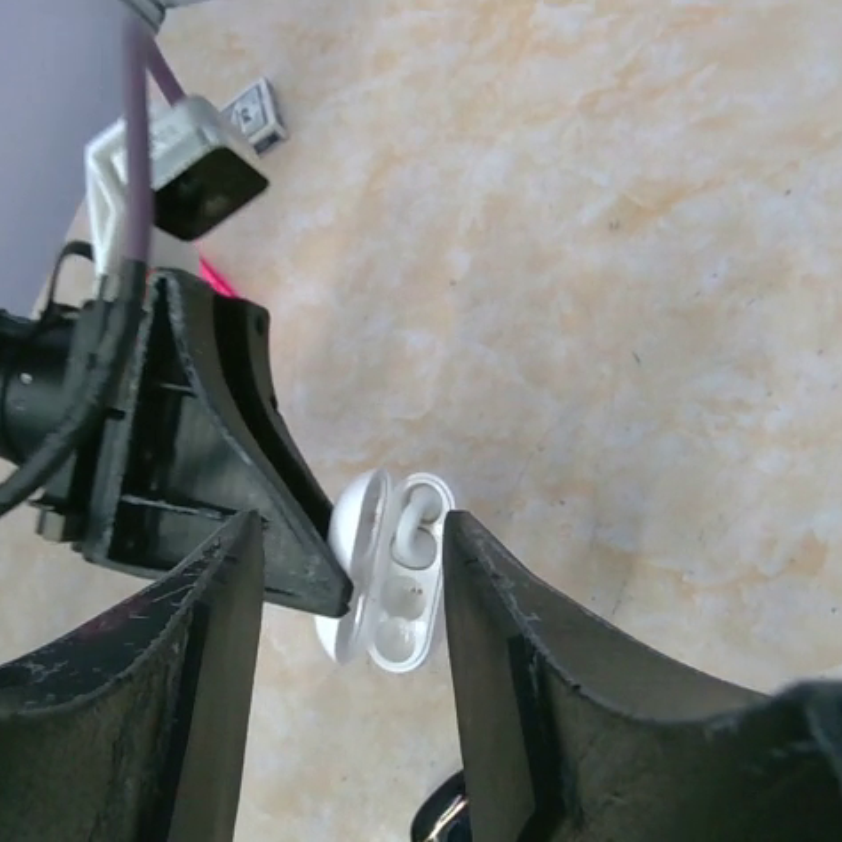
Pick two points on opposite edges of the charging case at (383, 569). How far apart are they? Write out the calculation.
True span ~ 6.1 cm
Opposite edges: (374, 661), (392, 481)
Span in pixels = sqrt((392 - 374)**2 + (661 - 481)**2) = 181 px
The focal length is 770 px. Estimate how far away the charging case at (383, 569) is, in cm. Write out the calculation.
Depth = focal length * true span / span in pixels = 770 * 6.1 / 181 = 26.0 cm
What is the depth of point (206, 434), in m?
0.253
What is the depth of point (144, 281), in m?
0.246
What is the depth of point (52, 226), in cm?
79.0
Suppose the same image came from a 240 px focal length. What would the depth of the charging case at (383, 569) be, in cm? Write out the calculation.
Depth = focal length * true span / span in pixels = 240 * 6.1 / 181 = 8.1 cm
